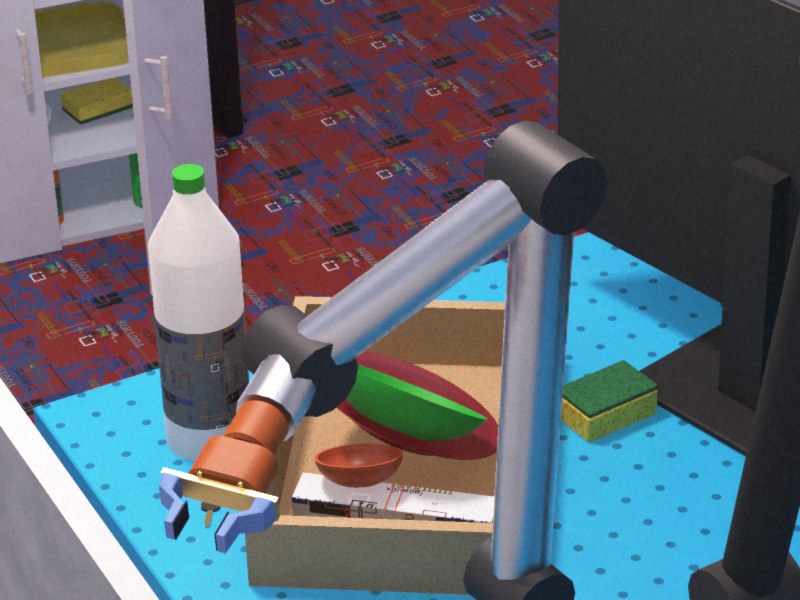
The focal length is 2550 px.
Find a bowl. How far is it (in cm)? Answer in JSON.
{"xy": [410, 407], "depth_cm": 238.7}
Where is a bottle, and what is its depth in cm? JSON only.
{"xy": [197, 315], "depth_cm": 245.6}
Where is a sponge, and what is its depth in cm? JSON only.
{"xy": [608, 400], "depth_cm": 256.1}
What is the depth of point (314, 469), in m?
2.53
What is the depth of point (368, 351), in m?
2.68
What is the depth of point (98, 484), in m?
2.53
